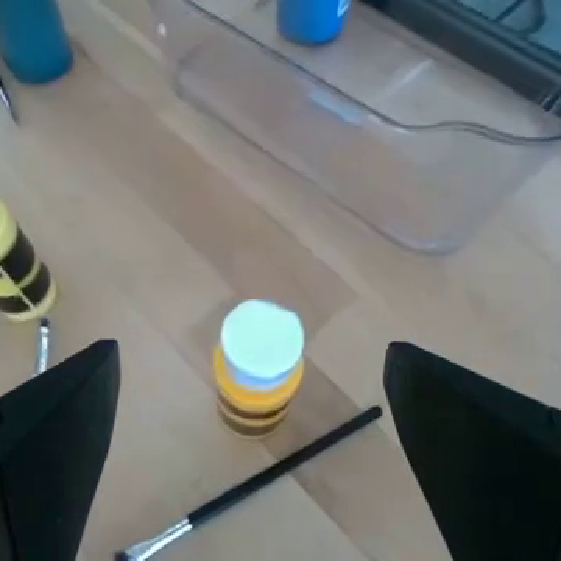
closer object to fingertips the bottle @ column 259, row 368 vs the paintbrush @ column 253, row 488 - the bottle
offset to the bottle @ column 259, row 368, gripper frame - right 4 mm, then down 27 mm, then forward 42 mm
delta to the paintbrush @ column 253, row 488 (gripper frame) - right 8 mm, then down 115 mm, then forward 85 mm
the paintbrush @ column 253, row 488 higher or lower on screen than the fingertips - lower
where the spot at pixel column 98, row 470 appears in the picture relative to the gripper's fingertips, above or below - below
